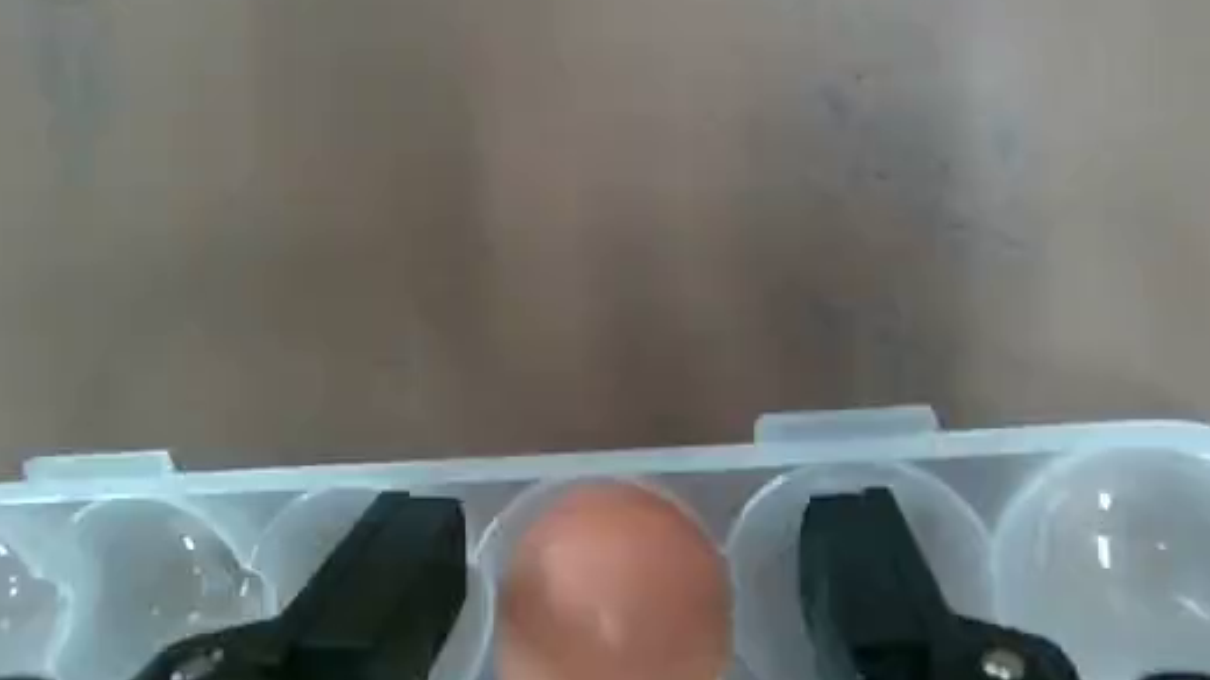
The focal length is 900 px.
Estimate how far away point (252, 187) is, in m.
0.201
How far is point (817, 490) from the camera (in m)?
0.163
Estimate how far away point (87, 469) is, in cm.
17.3
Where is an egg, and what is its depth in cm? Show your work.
Location: (613, 595)
Opposite edges: (499, 626), (729, 626)
Apparent size = 729 - 499 = 230 px
Actual size ≈ 4.0 cm
Depth = focal length · actual size / apparent size = 900 · 4.0 / 230 = 15.7 cm
